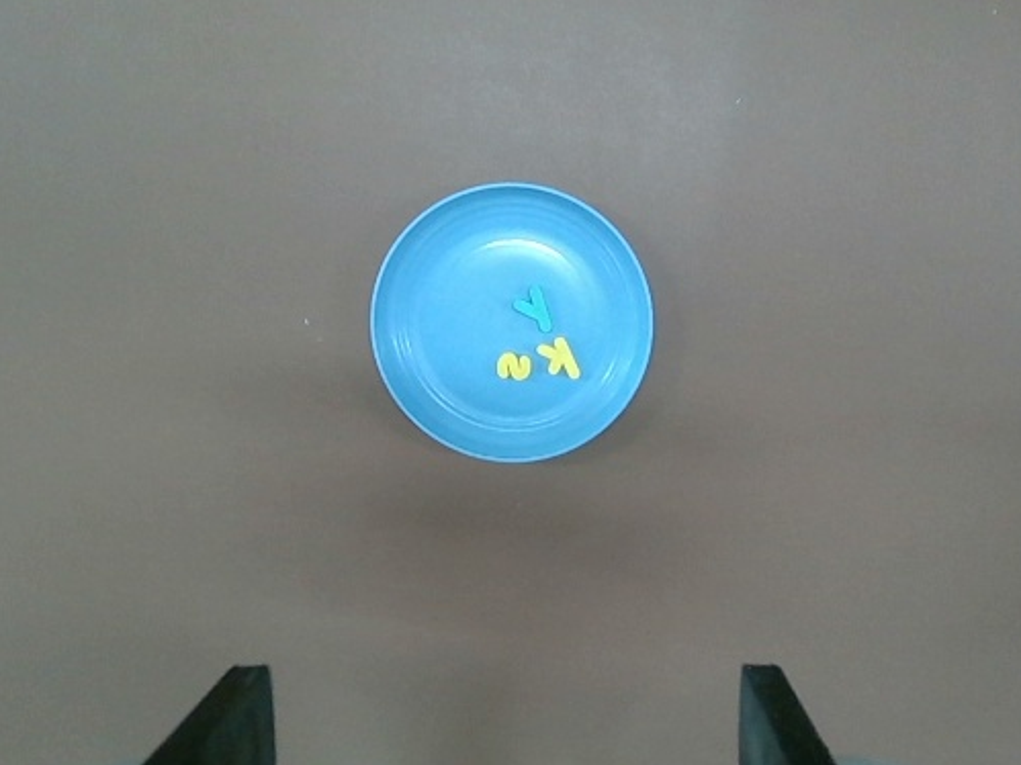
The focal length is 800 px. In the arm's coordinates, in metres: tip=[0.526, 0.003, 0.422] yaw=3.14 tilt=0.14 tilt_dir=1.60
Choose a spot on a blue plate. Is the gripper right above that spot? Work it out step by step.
Blue plate: pixel (447, 322)
Going straight down, the gripper lands at: (540, 334)
Gap right in the picture ≈ -0.068 m
Gap up in the picture ≈ 0.011 m
Picture right, in the arm's axes = (cos(yaw), sin(yaw)) = (cos(3.14), sin(3.14)) = (-1.000, 0.002)
Picture up, in the arm's axes = (-sin(yaw), cos(yaw)) = (-0.002, -1.000)
Move = gap right × picture right + gap up × picture up = -0.068 × (-1.000, 0.002) + 0.011 × (-0.002, -1.000) = (0.068, -0.011) m
Goal = tip + move = (0.526, 0.003) + (0.068, -0.011) = (0.594, -0.008) m
Length of the move = √(0.068² + (-0.011)²) = 0.069 m
Lined up (within 0.02 m)? 0.069 ≥ 0.02, so no
